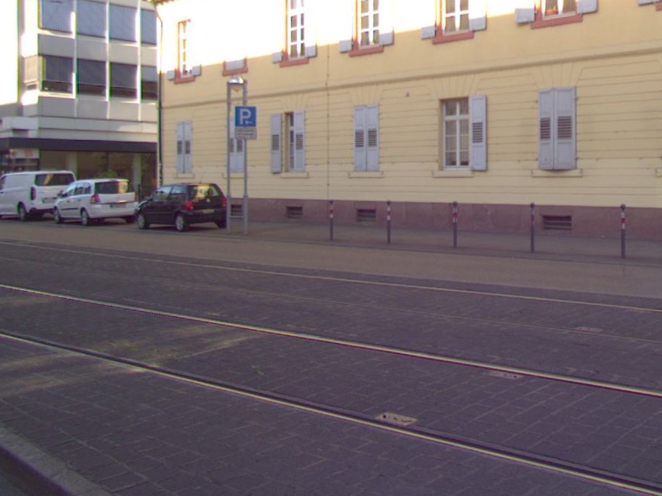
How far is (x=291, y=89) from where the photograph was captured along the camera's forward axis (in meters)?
25.8

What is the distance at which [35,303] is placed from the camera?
9.42 meters

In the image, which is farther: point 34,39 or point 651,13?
point 34,39

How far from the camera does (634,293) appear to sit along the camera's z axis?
9143 mm

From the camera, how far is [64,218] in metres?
29.8

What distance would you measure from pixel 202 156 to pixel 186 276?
62.8 feet

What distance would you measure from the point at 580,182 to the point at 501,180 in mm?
2441

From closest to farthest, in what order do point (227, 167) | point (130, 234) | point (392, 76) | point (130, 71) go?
point (392, 76), point (130, 234), point (227, 167), point (130, 71)

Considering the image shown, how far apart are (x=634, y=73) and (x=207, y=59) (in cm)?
1803

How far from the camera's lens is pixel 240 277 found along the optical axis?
11.3 metres

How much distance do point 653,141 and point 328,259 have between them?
7.94 m

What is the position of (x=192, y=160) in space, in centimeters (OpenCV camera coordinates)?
(-534, -340, 3075)

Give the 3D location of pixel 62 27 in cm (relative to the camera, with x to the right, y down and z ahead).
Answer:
(-1425, -1169, 4266)

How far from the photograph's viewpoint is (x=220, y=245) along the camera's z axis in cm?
1901

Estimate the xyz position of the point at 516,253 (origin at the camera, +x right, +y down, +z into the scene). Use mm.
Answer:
(3739, 138, 14803)

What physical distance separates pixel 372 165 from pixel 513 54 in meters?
6.11

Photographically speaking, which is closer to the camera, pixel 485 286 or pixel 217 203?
pixel 485 286

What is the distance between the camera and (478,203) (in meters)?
20.1

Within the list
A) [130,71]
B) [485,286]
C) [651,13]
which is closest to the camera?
[485,286]

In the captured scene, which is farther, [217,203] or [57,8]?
[57,8]

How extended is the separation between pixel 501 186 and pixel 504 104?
2.14 m

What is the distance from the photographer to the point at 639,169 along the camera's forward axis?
1641 centimetres

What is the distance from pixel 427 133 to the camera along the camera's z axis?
2134 centimetres
